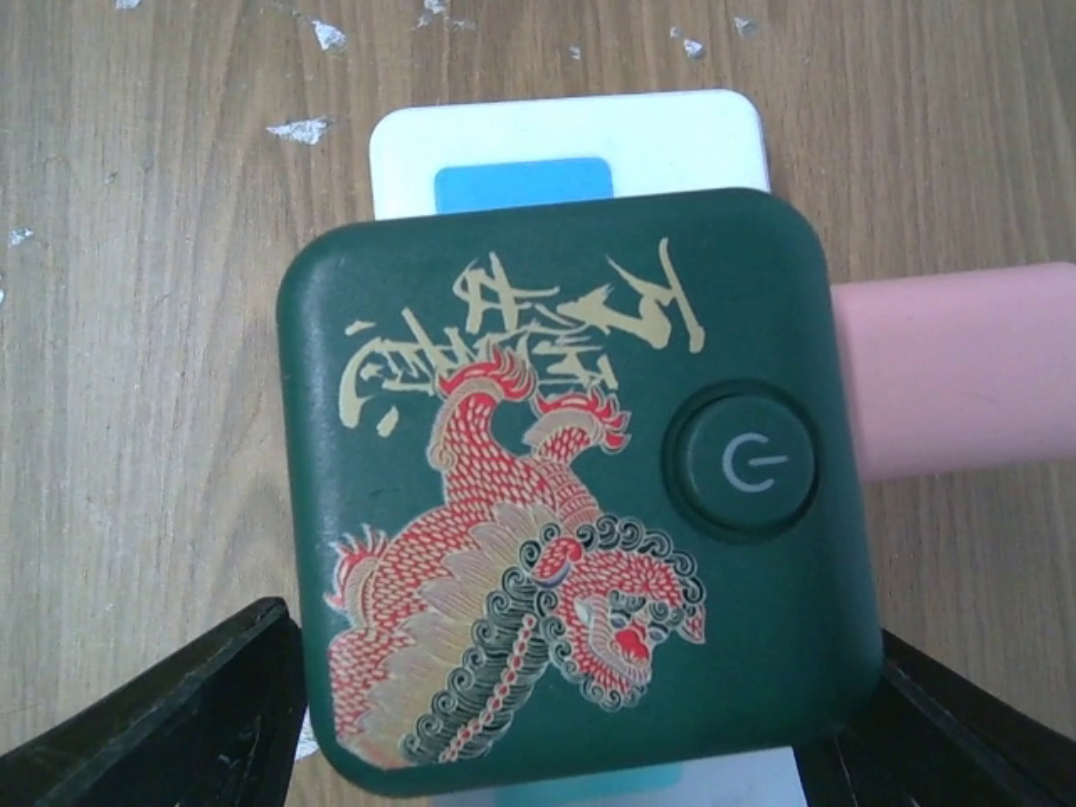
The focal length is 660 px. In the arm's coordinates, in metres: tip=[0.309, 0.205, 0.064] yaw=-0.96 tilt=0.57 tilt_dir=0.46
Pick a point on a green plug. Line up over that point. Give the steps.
Green plug: at (570, 505)
Spot straight below the gripper: (543, 632)
Gap right in the image: about -0.001 m
Gap up in the image: about 0.019 m
Image right, in the arm's axes = (cos(yaw), sin(yaw)) = (cos(-0.96), sin(-0.96)) = (0.574, -0.819)
Image up, in the arm's axes = (-sin(yaw), cos(yaw)) = (0.819, 0.574)
Move = gap right * image right + gap up * image up = -0.001 * (0.574, -0.819) + 0.019 * (0.819, 0.574) = (0.015, 0.012) m
Goal = tip + move = (0.309, 0.205) + (0.015, 0.012) = (0.324, 0.217) m
Distance to move = sqrt(0.015^2 + 0.012^2) = 0.019 m
Lined up to begin with (within 0.02 m)? 0.019 < 0.02, so yes
